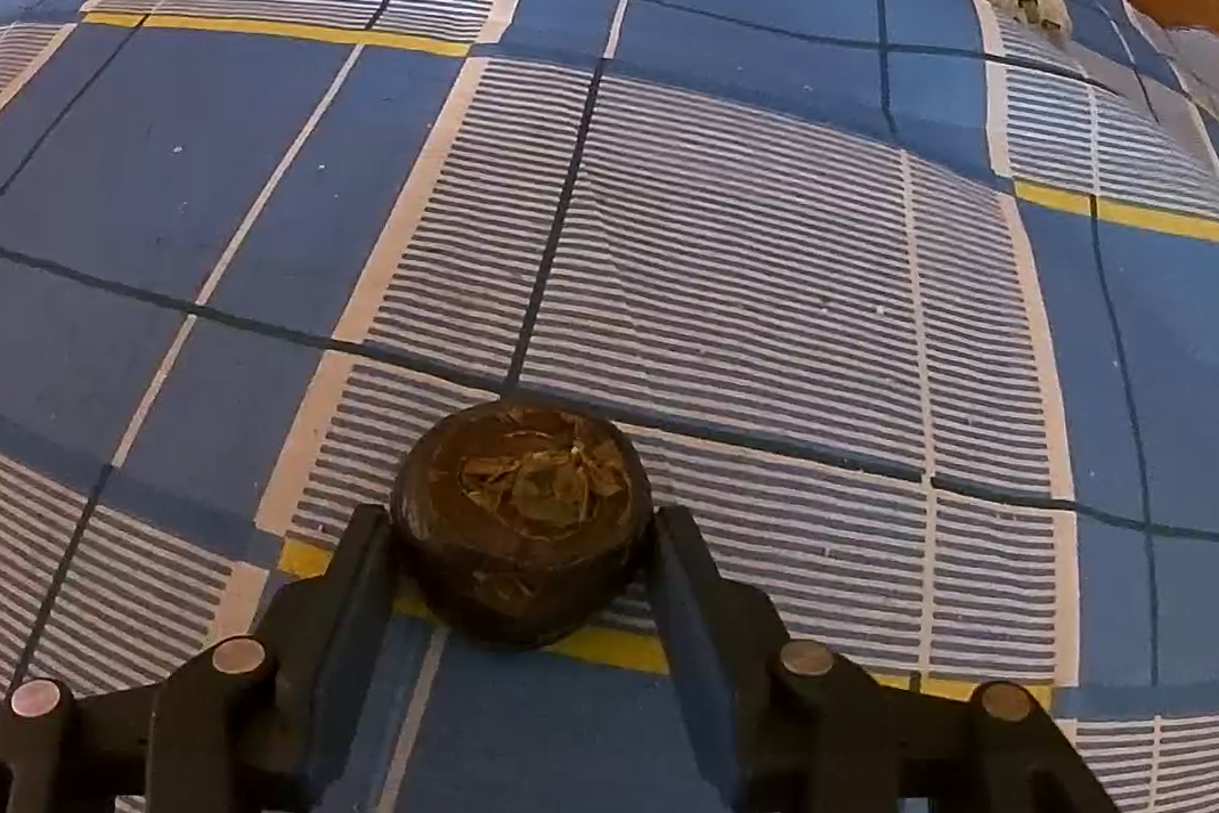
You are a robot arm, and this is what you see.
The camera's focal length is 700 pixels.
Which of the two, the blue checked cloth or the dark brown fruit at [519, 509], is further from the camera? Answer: blue checked cloth
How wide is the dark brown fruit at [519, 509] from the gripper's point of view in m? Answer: 0.040
